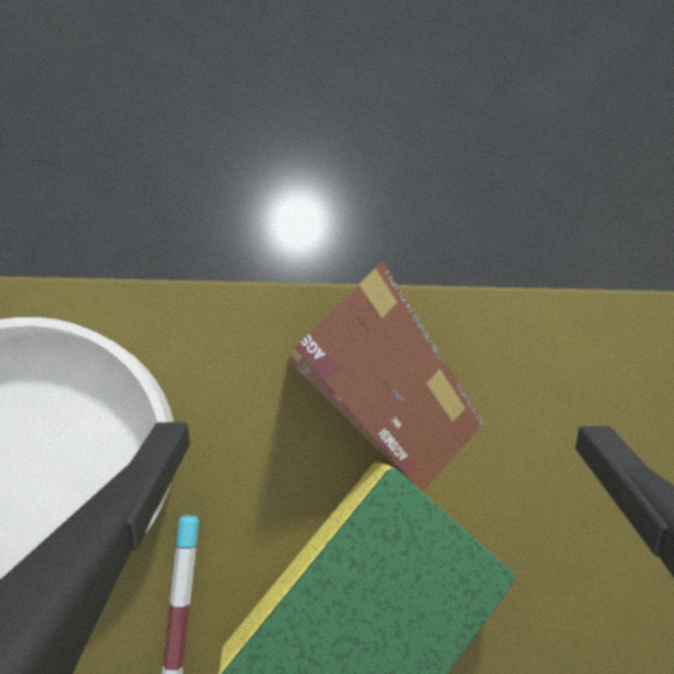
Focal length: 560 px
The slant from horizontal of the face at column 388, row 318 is 35°.
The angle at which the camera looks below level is 80°.
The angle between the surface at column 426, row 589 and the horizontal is 0°.
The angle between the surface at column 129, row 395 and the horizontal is 0°.
